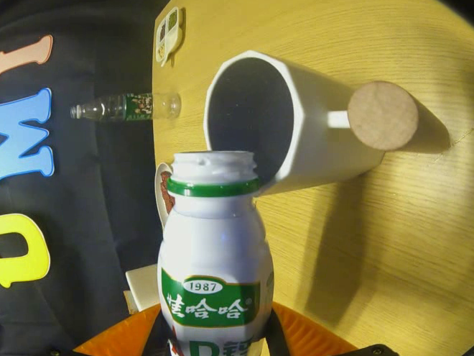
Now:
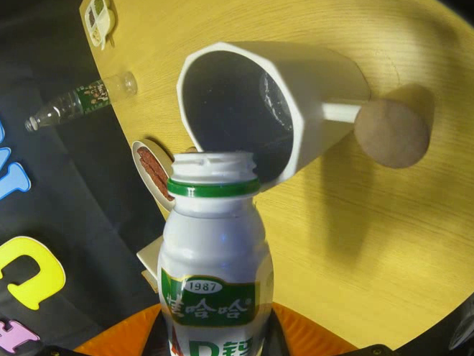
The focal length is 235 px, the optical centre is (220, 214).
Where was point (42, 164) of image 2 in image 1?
[71, 158]
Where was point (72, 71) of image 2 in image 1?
[129, 79]
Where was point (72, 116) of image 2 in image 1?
[113, 118]
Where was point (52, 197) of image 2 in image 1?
[67, 191]
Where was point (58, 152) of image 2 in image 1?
[89, 153]
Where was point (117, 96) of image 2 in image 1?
[160, 114]
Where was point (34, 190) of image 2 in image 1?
[54, 178]
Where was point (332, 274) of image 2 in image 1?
hidden
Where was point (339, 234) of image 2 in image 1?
[329, 289]
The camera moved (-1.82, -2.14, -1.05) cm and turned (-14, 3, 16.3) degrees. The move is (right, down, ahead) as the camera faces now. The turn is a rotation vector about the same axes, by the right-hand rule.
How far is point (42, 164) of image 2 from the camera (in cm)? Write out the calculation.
In image 1: (71, 158)
Lens distortion: too large to triangulate
Depth by eye ≈ 54.8 cm
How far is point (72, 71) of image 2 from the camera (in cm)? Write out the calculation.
In image 1: (129, 79)
Lens distortion: too large to triangulate
Depth by eye ≈ 48.7 cm
